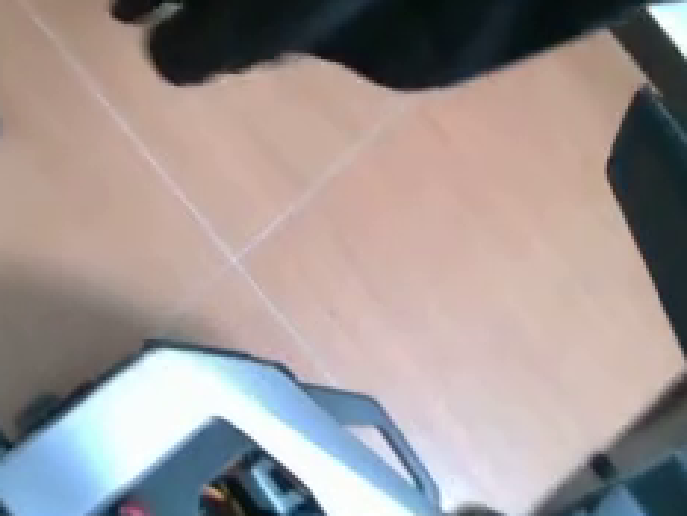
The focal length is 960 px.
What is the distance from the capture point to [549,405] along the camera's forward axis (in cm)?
158.6

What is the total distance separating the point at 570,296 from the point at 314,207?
1.517ft

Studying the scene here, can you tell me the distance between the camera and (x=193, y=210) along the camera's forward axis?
137.8cm

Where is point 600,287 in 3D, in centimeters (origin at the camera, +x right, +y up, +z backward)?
(41.0, -4.3, -167.1)

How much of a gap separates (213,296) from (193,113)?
0.889 ft

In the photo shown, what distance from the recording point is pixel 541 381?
5.202 feet

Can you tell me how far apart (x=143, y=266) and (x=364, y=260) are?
1.130ft

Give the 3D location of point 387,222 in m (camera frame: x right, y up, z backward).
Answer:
(0.062, 0.057, -1.515)

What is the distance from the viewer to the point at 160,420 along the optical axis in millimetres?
1059

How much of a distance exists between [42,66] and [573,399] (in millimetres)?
966

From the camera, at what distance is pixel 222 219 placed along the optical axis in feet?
4.575

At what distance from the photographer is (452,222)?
5.141 feet

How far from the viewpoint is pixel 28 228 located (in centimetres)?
126.5

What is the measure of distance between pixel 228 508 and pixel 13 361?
35.3 centimetres

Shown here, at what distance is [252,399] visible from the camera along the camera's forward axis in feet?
3.630

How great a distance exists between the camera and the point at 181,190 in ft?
4.505

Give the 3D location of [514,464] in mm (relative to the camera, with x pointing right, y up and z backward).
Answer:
(247, -306, -1539)
